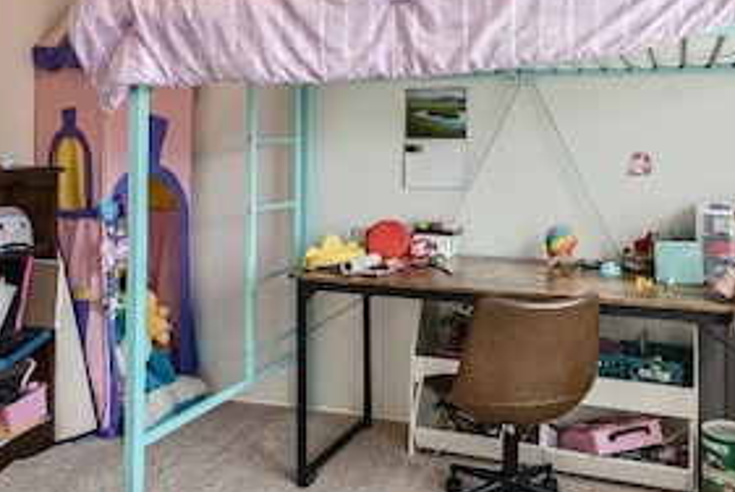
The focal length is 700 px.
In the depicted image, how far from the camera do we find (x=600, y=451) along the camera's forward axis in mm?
2704

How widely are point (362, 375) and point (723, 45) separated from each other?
214 centimetres

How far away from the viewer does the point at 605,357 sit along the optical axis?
276 centimetres

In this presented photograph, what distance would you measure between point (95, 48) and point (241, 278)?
150cm

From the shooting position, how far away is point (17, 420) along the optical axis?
9.95 feet

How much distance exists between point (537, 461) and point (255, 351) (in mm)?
1342

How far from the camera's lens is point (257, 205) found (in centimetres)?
326

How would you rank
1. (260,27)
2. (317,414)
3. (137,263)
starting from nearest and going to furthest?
(260,27) < (137,263) < (317,414)

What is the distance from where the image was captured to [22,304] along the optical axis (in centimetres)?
308

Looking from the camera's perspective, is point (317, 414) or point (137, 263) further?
point (317, 414)

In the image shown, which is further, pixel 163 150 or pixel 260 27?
pixel 163 150

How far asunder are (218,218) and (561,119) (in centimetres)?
172

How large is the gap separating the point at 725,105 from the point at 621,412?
129 centimetres

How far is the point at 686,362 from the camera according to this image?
105 inches

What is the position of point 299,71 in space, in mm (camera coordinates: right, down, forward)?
(-193, -519, 2012)

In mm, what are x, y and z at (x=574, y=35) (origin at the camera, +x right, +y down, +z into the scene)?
(526, -533, 1653)

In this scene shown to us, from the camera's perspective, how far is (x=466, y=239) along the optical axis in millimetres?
3098

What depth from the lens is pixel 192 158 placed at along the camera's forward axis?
3500mm

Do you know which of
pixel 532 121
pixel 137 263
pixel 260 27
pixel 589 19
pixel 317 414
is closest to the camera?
pixel 589 19

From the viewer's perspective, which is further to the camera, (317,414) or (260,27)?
(317,414)

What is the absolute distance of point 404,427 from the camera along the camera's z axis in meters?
3.27

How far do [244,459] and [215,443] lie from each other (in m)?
0.21

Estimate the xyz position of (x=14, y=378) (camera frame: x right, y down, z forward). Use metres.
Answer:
(-1.38, 0.49, 3.05)
